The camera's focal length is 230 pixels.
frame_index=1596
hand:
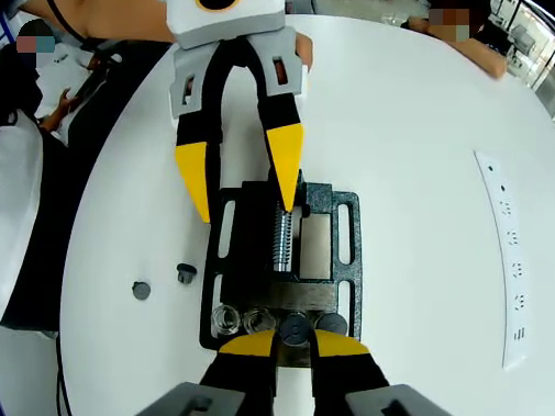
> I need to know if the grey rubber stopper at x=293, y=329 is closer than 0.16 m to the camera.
Yes.
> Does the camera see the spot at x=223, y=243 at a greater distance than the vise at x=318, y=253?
Yes.
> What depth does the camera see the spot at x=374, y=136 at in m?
That's 0.248 m.
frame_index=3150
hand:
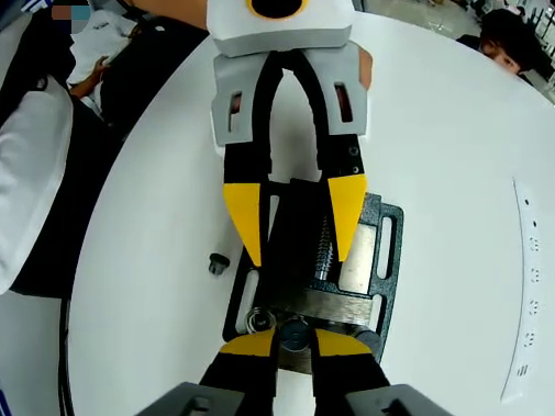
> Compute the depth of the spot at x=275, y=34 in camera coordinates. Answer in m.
0.102 m or so.
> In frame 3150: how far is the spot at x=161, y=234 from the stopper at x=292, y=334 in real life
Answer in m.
Best guess: 0.175 m.
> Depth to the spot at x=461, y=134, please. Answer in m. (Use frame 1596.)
About 0.247 m.
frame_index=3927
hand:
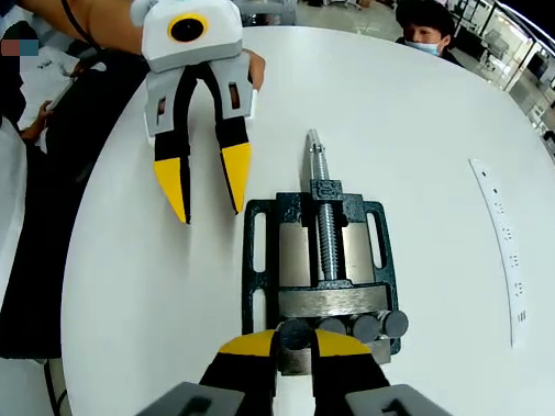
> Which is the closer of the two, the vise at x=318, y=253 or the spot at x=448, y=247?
It's the vise at x=318, y=253.
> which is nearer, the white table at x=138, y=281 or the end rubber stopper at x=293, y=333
The end rubber stopper is nearer.
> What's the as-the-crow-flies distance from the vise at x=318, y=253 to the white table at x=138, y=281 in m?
They're about 0.174 m apart.
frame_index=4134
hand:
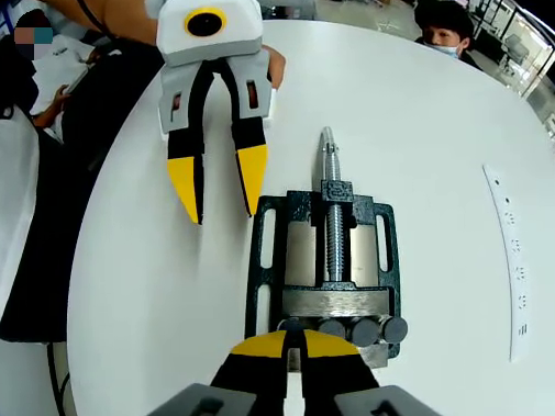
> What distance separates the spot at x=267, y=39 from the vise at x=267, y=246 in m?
It comes to 0.427 m.
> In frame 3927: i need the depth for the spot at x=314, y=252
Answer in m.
Roughly 0.187 m.
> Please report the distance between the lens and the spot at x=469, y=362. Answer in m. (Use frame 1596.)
I'd estimate 0.132 m.
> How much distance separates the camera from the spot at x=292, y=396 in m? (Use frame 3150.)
Roughly 0.152 m from the viewpoint.
